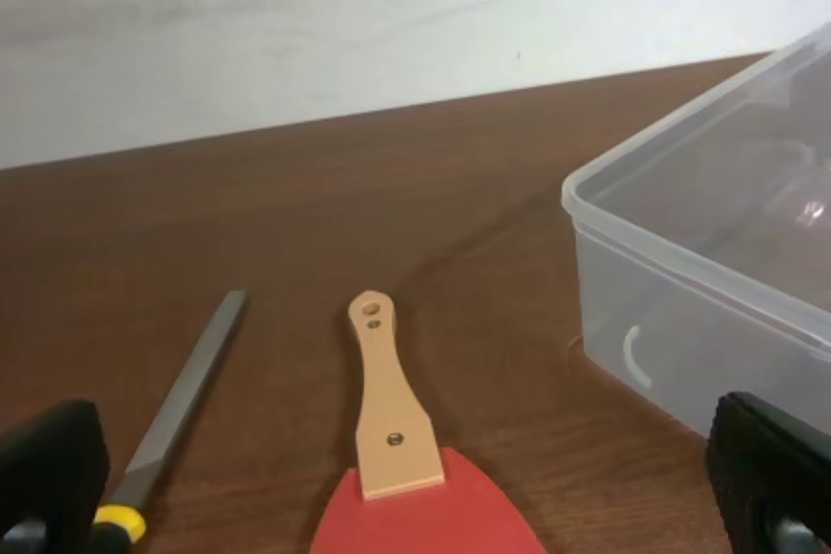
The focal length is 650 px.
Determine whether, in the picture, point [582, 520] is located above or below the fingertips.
below

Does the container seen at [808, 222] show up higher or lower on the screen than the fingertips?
higher

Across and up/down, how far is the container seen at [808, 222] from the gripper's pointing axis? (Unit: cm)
right: 24.4, down: 11.1

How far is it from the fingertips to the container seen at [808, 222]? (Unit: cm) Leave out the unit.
38.5

